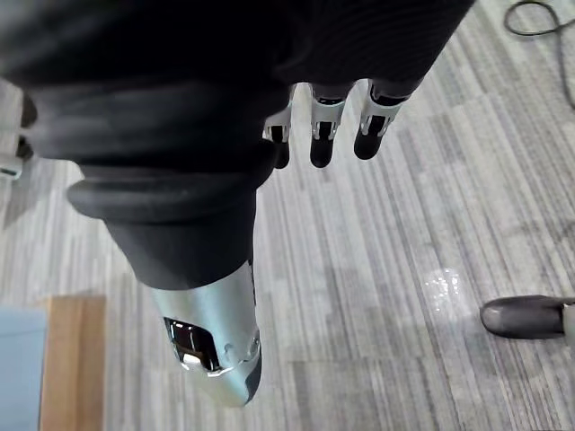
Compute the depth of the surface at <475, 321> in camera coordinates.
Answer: 0.514 metres
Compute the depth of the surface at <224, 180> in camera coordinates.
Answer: 0.059 metres
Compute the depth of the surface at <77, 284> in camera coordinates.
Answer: 1.409 metres
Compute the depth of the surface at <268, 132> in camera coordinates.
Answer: 0.130 metres
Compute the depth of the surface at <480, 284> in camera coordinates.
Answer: 0.523 metres
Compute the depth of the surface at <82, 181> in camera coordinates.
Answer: 0.060 metres
